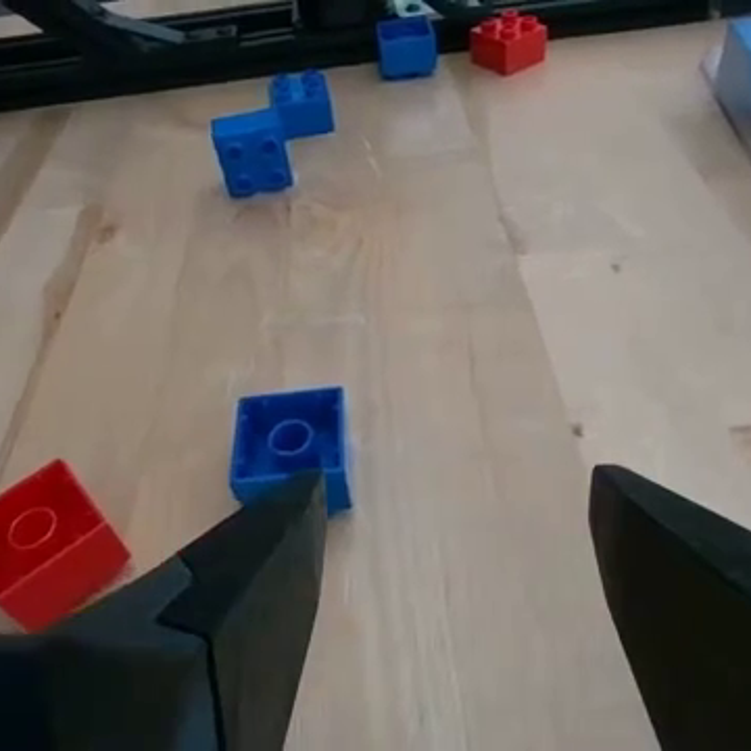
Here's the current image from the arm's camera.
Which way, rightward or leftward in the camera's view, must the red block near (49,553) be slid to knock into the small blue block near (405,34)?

rightward

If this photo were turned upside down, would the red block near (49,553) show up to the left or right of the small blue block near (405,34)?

right

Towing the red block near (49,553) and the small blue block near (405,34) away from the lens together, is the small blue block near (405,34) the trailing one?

no

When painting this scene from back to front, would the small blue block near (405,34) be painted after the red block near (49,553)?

no

